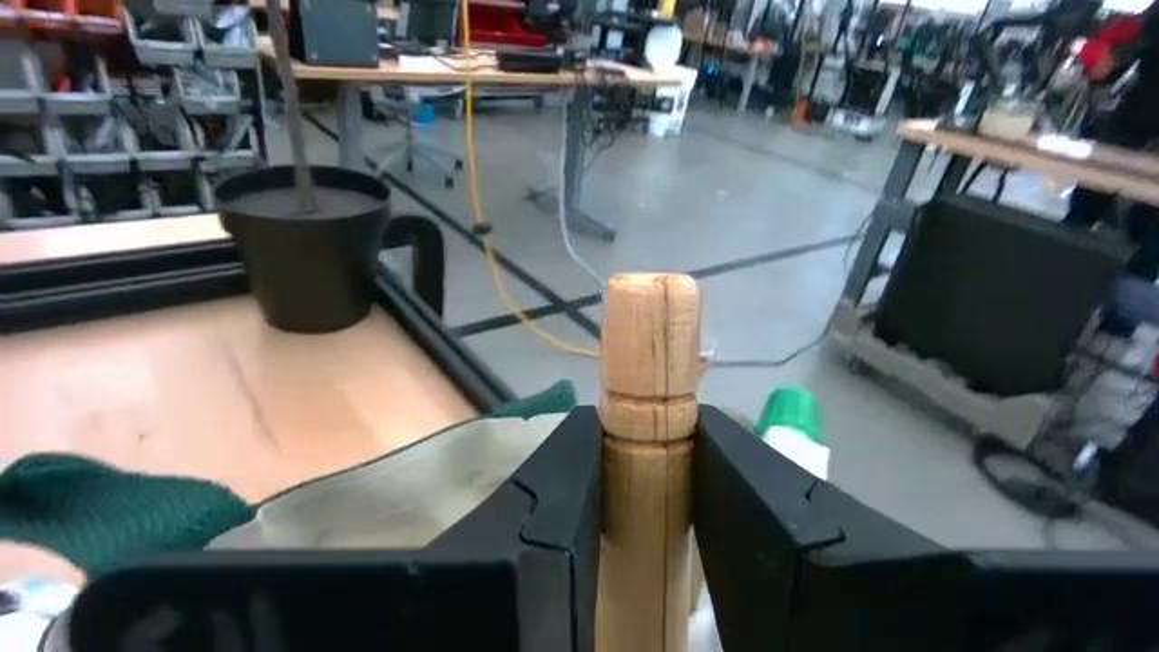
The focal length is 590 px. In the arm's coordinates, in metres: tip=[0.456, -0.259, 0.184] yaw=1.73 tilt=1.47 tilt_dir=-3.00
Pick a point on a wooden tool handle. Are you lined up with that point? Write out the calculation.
Wooden tool handle: at (651, 388)
Where the gripper would land if lowered vertically: (638, 427)
Offset right in the image ≈ -0.001 m
Offset up in the image ≈ -0.009 m (as if seen from straight overhead; perspective puts the point's pixel above the landing spot)
Image right, in the arm's axes = (cos(yaw), sin(yaw)) = (cos(1.73), sin(1.73)) = (-0.159, 0.987)
Image up, in the arm's axes = (-sin(yaw), cos(yaw)) = (-0.987, -0.159)
Move = offset right × image right + offset up × image up = -0.001 × (-0.159, 0.987) + (-0.009) × (-0.987, -0.159) = (0.009, 0.000) m
Goal = tip + move = (0.456, -0.259) + (0.009, 0.000) = (0.465, -0.259) m
Length of the move = √(0.009² + 0.000²) = 0.009 m
Lined up (within 0.02 m)? 0.009 < 0.02, so yes
